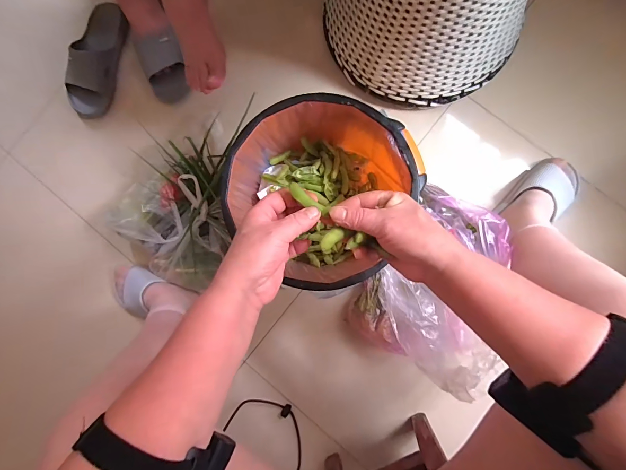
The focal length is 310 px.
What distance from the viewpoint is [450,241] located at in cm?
28.9

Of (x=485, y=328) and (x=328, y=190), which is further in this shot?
(x=328, y=190)

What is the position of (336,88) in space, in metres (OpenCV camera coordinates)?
(0.065, -0.411, 0.865)

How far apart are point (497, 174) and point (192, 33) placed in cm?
143.6

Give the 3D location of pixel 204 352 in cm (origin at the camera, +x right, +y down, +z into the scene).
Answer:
(-8.7, 9.4, 25.5)

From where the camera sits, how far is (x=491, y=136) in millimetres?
1406

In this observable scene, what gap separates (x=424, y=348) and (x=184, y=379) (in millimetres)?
358

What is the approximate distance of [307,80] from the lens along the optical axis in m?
0.872

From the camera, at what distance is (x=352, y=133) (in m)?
0.526

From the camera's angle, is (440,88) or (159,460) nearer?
(159,460)

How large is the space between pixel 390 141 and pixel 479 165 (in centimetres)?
126.9

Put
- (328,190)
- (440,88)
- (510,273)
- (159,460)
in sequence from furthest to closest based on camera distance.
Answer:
(440,88) → (328,190) → (510,273) → (159,460)

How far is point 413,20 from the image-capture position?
52.8 centimetres

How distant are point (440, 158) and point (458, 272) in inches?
55.65

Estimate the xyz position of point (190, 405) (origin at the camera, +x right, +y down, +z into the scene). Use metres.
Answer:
(-0.095, 0.130, 0.245)

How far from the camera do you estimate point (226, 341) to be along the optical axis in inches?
10.40

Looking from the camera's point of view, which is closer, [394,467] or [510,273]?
[510,273]

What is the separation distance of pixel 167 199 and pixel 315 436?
1.978 feet

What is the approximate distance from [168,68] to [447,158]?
1.281 metres

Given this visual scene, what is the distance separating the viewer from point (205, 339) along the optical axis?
257 millimetres

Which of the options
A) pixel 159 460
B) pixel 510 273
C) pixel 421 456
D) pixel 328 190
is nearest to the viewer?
pixel 159 460

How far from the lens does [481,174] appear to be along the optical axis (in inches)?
59.53

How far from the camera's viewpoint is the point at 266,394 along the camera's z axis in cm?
72.4
